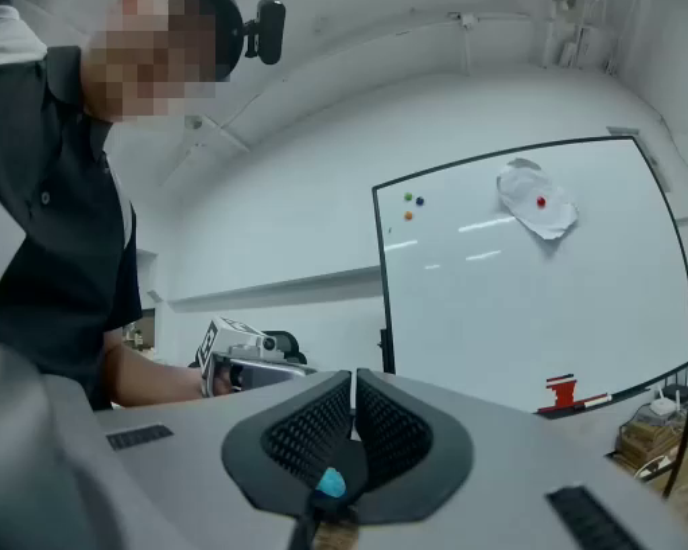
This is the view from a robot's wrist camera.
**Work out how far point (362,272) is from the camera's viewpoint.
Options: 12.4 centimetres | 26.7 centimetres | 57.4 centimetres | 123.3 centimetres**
123.3 centimetres

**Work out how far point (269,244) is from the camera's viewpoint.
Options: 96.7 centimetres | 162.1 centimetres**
162.1 centimetres

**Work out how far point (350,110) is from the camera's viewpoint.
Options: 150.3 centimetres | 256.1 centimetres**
150.3 centimetres

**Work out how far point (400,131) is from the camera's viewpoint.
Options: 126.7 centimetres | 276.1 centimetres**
126.7 centimetres

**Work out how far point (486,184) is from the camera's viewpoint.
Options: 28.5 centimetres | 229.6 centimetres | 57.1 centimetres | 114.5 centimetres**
57.1 centimetres

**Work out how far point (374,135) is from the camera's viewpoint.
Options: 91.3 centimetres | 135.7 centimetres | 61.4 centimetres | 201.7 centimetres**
135.7 centimetres

